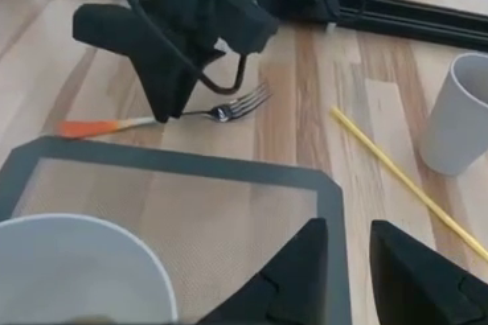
How far does the hand have to reach forward to get level with the fork at column 203, row 111? Give it in centimeters.
34.3
The fork at column 203, row 111 - right of the hand or not? Answer yes or no.
No
